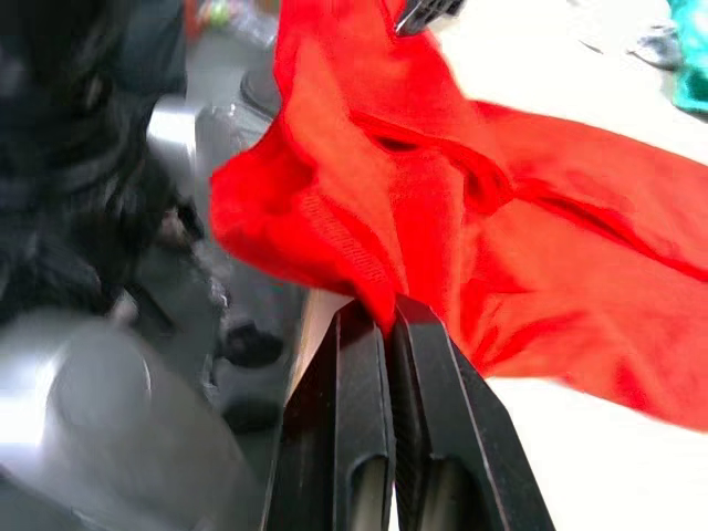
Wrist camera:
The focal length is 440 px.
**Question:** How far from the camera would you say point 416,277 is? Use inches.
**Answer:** Roughly 4.5 inches.

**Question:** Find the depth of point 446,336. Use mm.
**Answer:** Roughly 72 millimetres.

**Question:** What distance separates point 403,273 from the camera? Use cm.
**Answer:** Roughly 8.5 centimetres.

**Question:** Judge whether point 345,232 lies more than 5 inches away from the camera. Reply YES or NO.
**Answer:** NO.

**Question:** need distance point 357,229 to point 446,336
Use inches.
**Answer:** Roughly 1.1 inches.

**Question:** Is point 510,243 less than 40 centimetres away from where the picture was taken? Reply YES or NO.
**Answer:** YES.

